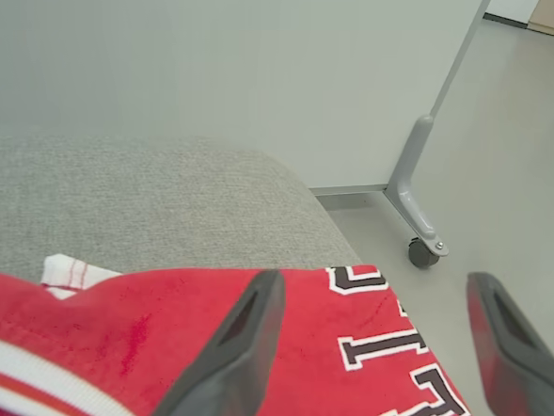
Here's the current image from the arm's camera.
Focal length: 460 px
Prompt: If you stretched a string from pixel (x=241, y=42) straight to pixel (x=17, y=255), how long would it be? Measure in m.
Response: 0.458 m

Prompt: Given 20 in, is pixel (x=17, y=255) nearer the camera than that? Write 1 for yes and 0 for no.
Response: 1

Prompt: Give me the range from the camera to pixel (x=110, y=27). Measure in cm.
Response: 56.5 cm

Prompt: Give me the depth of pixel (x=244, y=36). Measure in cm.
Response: 62.9 cm

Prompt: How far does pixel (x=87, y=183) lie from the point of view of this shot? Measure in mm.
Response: 313 mm

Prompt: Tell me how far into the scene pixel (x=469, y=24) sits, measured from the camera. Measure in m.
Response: 0.767 m

